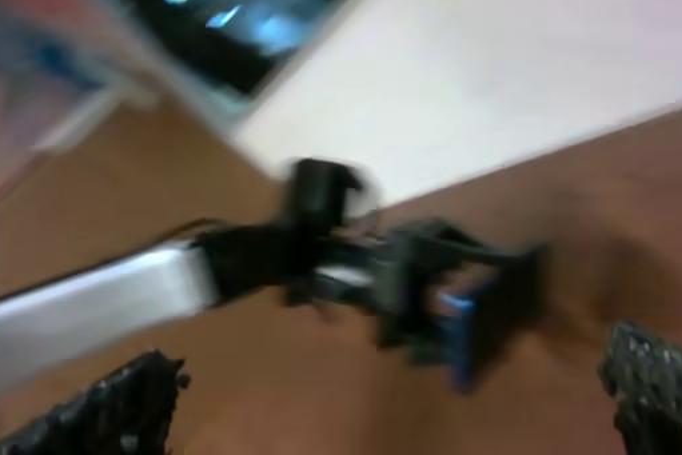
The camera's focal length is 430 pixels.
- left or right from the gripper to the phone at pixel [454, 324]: Right
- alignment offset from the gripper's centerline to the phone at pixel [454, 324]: Right by 5.0 cm; down by 10.3 cm
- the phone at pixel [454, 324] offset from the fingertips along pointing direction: 14.4 cm
